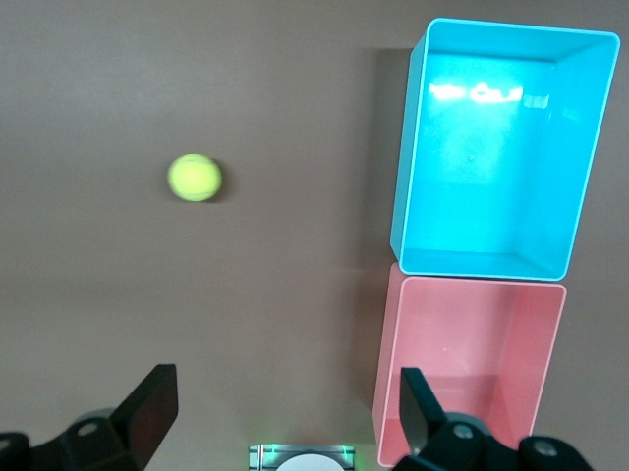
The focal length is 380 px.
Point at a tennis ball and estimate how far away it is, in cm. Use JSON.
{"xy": [195, 179], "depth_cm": 53.3}
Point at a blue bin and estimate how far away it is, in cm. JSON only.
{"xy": [505, 98], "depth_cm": 56.8}
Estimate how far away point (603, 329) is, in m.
0.67
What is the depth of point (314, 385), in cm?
66.9
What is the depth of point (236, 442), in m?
0.69
